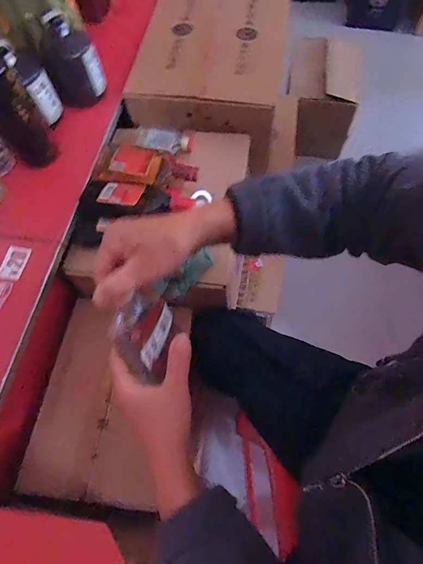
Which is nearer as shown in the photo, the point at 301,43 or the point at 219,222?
the point at 219,222

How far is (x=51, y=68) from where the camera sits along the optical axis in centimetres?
73.9

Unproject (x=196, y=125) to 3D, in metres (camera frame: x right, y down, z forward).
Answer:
(-0.034, -0.355, 0.797)

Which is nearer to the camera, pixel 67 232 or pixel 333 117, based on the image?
pixel 67 232

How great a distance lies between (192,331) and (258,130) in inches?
18.29

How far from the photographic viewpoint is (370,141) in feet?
4.82

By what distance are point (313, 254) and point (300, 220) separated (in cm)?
4.8

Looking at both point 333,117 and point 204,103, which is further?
point 333,117

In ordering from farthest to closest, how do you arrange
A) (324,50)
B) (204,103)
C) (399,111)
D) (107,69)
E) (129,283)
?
(399,111)
(324,50)
(107,69)
(204,103)
(129,283)

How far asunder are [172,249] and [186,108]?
0.56 m

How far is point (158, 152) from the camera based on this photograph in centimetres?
67.2

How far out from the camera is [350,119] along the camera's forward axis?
135.6 cm

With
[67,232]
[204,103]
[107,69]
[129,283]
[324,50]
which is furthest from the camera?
[324,50]

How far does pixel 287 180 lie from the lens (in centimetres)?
33.1

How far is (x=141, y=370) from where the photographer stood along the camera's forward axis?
334mm

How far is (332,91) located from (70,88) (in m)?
1.08

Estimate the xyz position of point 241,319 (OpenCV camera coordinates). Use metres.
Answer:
(0.062, 0.075, 0.696)

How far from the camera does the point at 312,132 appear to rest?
1.43 metres

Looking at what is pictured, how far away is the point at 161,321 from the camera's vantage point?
0.35 m

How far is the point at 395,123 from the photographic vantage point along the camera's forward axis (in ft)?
4.66

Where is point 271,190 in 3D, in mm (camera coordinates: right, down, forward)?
(58, -87, 328)

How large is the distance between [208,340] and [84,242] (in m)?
0.31

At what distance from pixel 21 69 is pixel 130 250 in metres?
0.70
